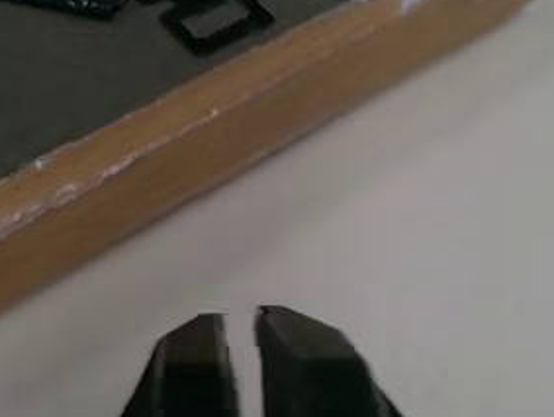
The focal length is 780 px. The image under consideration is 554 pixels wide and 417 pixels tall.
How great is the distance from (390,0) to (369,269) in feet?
0.185

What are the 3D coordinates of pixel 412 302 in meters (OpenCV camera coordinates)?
(0.026, 0.019, 0.155)

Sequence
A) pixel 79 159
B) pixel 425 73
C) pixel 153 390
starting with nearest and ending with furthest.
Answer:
pixel 153 390 → pixel 79 159 → pixel 425 73

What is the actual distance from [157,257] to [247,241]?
0.019 meters

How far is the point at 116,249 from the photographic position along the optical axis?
0.156 metres

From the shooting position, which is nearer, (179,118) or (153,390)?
(153,390)

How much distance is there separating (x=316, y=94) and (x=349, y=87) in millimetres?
12

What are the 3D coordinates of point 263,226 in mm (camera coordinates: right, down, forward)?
(-3, 4, 164)

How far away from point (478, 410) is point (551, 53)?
106mm

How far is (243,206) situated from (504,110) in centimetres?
7.1

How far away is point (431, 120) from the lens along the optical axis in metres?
0.189

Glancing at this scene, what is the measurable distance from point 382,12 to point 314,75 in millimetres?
21

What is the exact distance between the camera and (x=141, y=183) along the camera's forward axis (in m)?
0.142

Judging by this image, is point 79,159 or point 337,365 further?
point 79,159

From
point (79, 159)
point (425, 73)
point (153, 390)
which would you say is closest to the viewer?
point (153, 390)

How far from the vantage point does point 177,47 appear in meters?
0.153

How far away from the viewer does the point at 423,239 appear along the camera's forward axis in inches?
6.54

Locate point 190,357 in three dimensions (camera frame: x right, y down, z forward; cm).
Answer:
(-0.9, 1.6, 8.2)

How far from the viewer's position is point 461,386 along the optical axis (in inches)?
5.68

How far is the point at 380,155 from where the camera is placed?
18.0 cm

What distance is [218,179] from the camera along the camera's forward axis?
161mm

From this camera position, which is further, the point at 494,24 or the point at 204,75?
the point at 494,24

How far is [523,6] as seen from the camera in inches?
8.31
